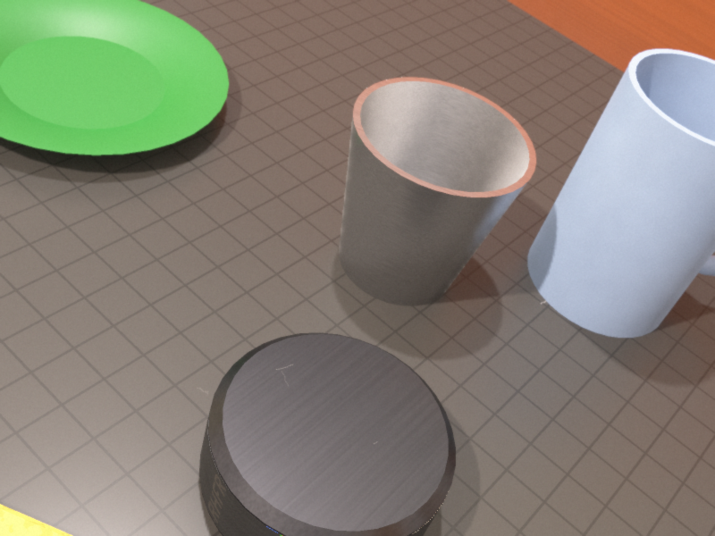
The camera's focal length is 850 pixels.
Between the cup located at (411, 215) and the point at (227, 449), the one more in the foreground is the point at (227, 449).
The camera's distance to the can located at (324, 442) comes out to 0.28 metres.
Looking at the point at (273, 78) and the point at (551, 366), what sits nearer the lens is the point at (551, 366).
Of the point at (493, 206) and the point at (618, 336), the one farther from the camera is the point at (618, 336).
